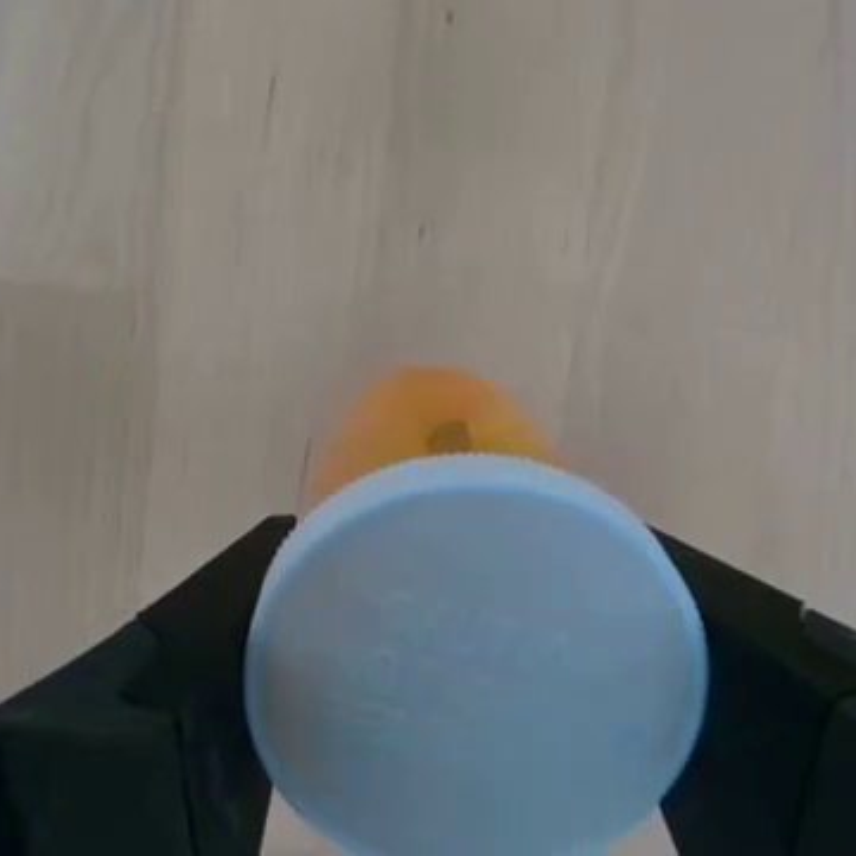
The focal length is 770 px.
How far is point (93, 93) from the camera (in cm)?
17.2
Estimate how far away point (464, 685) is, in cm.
6.9
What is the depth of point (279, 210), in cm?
17.3
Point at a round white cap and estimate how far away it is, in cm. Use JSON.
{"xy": [479, 664], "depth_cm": 6.9}
